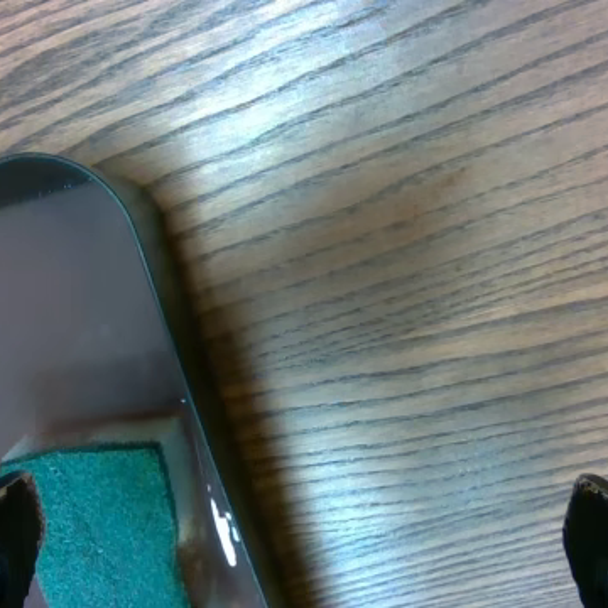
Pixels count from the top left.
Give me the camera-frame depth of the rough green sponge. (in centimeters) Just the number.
17.9
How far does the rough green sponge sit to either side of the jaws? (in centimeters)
6.3 to the left
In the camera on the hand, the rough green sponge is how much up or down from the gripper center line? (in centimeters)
8.1 down
